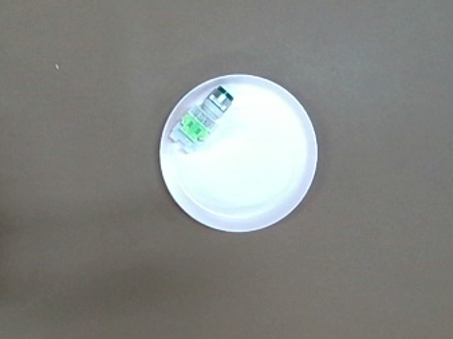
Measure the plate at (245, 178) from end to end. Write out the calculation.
True size ≈ 18.3 cm
Edges: (238, 75), (238, 231)
Apparent size = 231 - 75 = 156 px
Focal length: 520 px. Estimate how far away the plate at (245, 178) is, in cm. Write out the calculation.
Depth = focal length * true size / apparent size = 520 * 18.3 / 156 = 61.0 cm
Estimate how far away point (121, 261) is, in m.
0.641
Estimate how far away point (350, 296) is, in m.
0.638
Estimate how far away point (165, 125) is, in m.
0.606
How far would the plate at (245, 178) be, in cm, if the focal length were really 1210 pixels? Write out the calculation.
Depth = focal length * true size / apparent size = 1210 * 18.3 / 156 = 141.9 cm
